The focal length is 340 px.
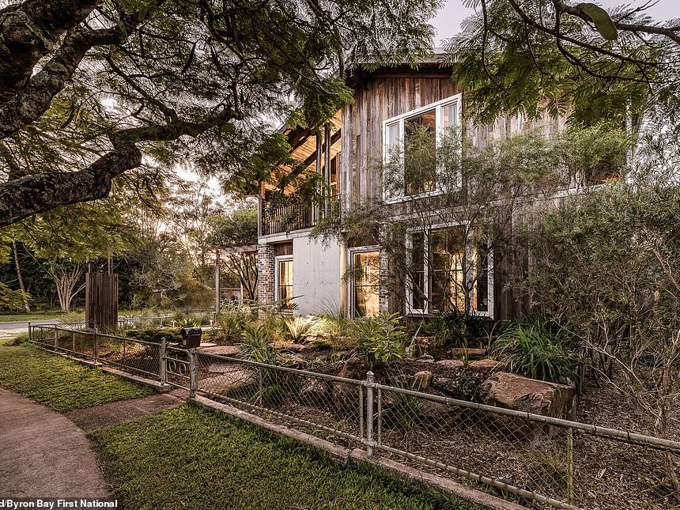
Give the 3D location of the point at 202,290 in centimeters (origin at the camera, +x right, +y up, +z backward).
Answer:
(-960, -247, -2333)

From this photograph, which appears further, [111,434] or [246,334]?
[246,334]

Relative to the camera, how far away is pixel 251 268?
1963cm

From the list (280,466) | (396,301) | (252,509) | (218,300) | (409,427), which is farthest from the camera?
(218,300)

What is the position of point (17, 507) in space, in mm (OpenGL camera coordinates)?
(-2555, -1996, -2613)

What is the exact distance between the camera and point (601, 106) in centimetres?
290

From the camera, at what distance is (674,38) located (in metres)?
2.13

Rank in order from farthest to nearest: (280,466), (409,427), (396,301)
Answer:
(396,301), (409,427), (280,466)

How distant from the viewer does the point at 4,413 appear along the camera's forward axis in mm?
4770

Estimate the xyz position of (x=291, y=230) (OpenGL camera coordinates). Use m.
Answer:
(-1.62, 0.81, -11.09)

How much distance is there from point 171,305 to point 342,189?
1685 centimetres

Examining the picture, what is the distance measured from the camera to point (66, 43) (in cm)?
293

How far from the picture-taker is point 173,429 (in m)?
3.97

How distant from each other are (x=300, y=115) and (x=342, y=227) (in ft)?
9.38

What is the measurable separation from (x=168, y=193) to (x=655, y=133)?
6.65 m

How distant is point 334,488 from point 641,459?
2956 mm

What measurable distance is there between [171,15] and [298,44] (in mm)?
1148

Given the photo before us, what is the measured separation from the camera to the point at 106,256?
7383 mm

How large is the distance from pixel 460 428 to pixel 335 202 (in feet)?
11.9

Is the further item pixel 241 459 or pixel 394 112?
pixel 394 112

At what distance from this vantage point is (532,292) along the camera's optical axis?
489cm

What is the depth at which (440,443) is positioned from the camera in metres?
3.72

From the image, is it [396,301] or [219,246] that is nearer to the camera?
[396,301]
